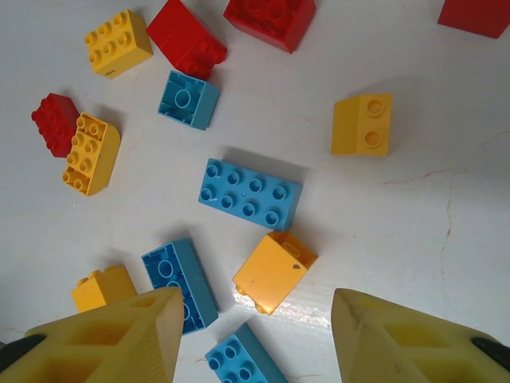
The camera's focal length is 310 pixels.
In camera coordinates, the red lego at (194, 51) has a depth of 20.4cm.
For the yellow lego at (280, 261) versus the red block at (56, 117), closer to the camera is the yellow lego.
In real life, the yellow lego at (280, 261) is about 4.5cm long.
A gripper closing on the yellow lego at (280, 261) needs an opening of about 3.1cm.
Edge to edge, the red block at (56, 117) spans 3.7cm.
